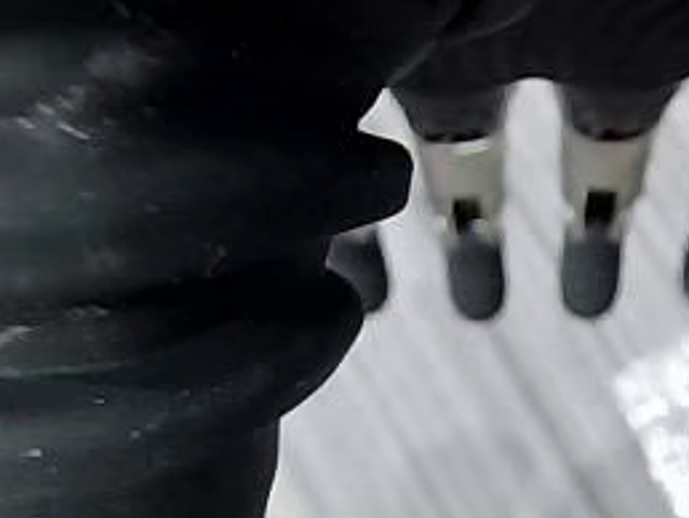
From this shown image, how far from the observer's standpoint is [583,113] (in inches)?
4.74

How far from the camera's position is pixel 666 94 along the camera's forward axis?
0.384ft

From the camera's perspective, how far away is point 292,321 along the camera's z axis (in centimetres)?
6.9

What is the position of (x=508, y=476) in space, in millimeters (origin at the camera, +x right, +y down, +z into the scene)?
(124, 167, 594)

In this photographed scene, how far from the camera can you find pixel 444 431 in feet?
2.023

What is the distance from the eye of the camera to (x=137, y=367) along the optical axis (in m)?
0.062

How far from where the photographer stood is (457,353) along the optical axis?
61.7 cm

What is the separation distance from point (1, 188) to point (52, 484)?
2.2 cm

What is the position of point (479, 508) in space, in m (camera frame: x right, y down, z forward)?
(0.103, 0.194, 0.601)

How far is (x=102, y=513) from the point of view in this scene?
0.218ft

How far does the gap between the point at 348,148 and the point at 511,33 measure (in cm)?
3.4

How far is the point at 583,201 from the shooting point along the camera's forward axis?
0.491 ft

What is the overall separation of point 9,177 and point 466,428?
0.584 m

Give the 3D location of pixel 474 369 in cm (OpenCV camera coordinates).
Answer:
(9.9, 8.5, 61.1)

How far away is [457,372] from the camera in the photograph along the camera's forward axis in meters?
0.616
